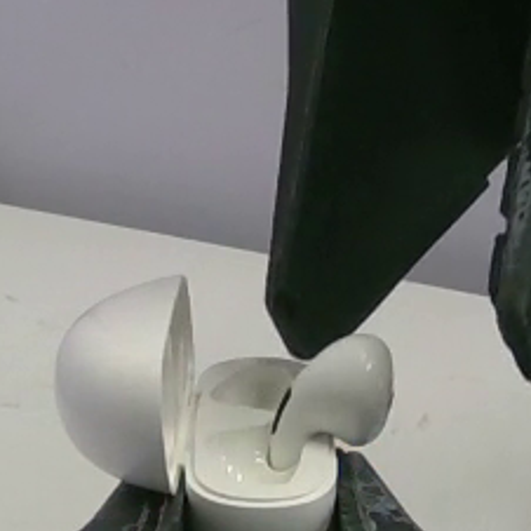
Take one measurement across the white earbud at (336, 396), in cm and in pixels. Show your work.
Physical span ≈ 1.7 cm
Endpoints: (275, 417), (391, 378)
Span in pixels = √((391 - 275)² + (417 - 378)²) = 122 px
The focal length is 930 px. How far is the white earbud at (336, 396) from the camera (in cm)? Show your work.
Depth = focal length × physical span / span in pixels = 930 × 1.7 / 122 = 13.0 cm
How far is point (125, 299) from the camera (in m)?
0.128
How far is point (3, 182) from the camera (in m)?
0.917
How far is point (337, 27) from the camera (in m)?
0.144
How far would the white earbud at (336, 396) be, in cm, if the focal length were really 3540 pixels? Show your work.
Depth = focal length × physical span / span in pixels = 3540 × 1.7 / 122 = 49.3 cm
